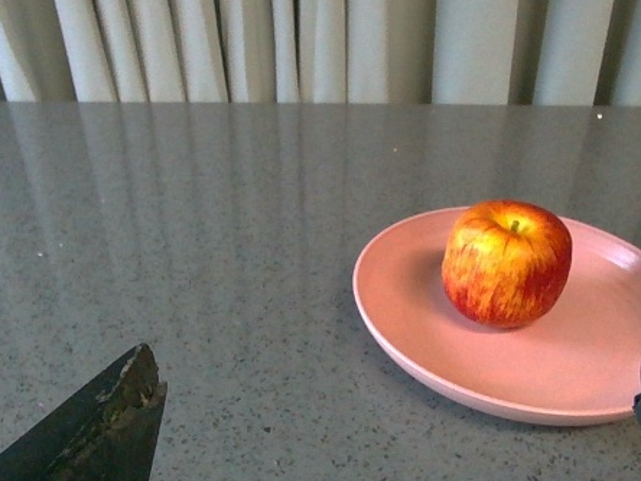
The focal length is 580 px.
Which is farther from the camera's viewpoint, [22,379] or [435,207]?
[435,207]

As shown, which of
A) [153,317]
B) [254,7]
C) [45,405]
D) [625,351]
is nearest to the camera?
[45,405]

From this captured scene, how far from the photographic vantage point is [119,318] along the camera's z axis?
35.3 centimetres

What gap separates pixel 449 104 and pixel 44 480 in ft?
2.323

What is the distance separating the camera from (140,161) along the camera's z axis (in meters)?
0.562

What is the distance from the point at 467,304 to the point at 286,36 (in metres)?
0.465

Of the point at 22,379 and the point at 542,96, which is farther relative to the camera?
the point at 542,96

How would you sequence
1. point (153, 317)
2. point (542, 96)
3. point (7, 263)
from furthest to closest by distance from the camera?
point (542, 96)
point (7, 263)
point (153, 317)

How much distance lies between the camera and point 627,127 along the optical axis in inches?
25.62

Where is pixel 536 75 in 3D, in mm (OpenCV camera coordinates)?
(276, -210, 722)

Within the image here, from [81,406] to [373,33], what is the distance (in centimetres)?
65.1

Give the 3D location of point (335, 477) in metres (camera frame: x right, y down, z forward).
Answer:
(0.007, 0.104, 0.253)

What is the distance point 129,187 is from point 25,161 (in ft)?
0.437

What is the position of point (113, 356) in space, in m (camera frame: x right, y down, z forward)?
(-0.115, 0.064, 0.323)

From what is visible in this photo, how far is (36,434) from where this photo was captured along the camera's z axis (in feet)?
0.250

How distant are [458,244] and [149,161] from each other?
353mm

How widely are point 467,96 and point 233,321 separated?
0.490 m

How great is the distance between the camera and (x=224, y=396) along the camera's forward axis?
0.296 metres

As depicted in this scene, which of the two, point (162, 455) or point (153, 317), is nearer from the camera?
point (162, 455)

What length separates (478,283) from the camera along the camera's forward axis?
0.308m

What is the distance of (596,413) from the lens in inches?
9.72

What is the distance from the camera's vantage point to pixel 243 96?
71.6cm

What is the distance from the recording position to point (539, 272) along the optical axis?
0.298 meters
